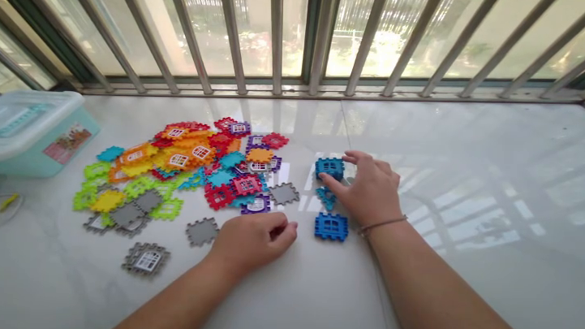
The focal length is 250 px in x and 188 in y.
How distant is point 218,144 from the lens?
0.537m

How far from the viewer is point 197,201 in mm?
462

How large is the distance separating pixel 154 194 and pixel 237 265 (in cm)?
24.3

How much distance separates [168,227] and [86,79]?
0.658m

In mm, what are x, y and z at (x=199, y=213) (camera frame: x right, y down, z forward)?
(-167, 116, 445)

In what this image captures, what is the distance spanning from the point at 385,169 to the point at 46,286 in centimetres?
57.8

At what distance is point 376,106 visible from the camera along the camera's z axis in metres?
0.748

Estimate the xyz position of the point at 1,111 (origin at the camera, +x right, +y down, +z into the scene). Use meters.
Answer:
(-0.608, -0.144, 0.454)

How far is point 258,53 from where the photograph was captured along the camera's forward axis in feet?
12.624

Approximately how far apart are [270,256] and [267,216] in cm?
6.9

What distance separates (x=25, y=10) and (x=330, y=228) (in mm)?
925

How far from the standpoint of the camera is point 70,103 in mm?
468

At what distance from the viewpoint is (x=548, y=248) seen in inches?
36.46

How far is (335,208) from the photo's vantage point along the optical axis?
461 millimetres

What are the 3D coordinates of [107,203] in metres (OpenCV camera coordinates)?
(-0.340, 0.096, 0.439)

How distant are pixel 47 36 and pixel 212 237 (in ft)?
2.542

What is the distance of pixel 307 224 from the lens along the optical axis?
44.5cm

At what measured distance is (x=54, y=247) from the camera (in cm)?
39.8
